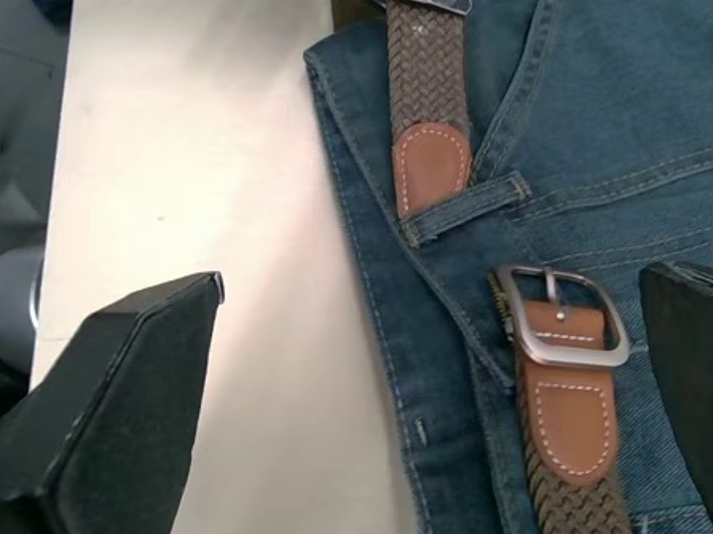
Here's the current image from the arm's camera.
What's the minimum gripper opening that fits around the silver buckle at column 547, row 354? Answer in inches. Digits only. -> 1.4
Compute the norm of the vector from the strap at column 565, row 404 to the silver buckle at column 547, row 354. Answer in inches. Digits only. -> 0.6
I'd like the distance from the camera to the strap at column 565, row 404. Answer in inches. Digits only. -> 7.4
